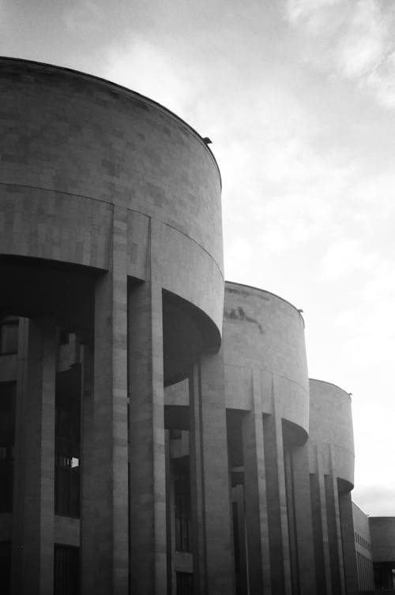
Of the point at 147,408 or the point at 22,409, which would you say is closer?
the point at 147,408

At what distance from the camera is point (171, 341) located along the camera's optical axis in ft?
99.8

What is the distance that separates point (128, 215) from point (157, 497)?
26.5ft

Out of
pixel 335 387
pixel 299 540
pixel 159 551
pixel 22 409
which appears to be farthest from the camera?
pixel 335 387

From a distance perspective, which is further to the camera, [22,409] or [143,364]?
[22,409]

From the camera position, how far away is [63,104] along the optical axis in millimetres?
25047

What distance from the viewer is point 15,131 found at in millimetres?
24297

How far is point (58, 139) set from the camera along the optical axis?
24.6m

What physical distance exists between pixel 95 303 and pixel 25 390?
480 inches

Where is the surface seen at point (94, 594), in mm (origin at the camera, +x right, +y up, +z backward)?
(-2589, -7468, -21594)

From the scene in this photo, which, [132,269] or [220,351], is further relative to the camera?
[220,351]

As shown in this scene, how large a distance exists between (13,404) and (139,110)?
614 inches

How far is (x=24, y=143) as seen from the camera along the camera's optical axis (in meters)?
24.2

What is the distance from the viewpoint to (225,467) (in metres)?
31.3

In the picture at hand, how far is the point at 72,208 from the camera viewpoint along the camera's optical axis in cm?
2403

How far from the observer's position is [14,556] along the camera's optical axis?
29.3m

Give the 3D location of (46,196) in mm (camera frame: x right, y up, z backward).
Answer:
(-4189, 2789, -23812)

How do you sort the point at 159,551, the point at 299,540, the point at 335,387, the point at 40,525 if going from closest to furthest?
1. the point at 159,551
2. the point at 40,525
3. the point at 299,540
4. the point at 335,387

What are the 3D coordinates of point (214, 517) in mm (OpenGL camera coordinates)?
(613, -7947, -31062)

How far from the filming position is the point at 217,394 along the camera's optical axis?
31812 millimetres

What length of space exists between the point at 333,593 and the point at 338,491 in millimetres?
9587

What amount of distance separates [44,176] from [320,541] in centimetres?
3437

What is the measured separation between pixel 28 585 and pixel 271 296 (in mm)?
19338
